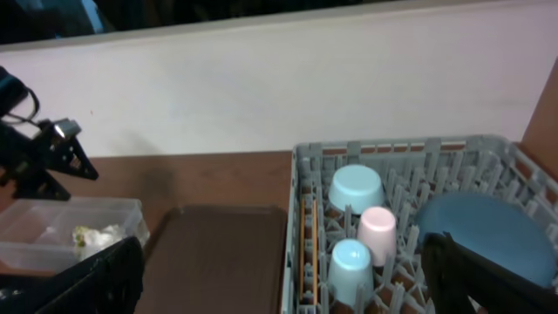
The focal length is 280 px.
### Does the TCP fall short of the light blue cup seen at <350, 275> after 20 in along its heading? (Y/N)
N

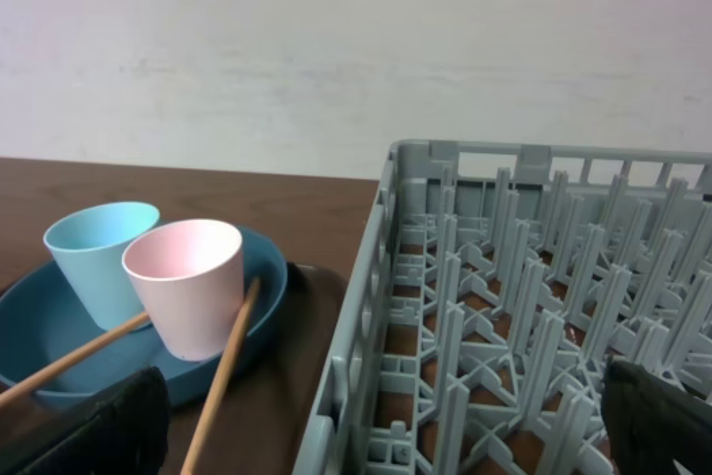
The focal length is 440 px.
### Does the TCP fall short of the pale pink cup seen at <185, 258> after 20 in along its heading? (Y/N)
N

